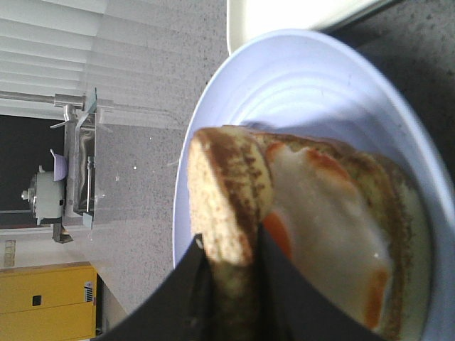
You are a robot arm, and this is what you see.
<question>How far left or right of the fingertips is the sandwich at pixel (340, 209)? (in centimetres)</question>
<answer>It comes to 3.5 cm right.</answer>
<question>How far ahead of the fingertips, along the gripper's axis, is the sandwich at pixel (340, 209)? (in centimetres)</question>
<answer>Roughly 0.6 cm.</answer>
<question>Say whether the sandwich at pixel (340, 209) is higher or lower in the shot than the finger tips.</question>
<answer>The sandwich at pixel (340, 209) is higher in the shot.</answer>
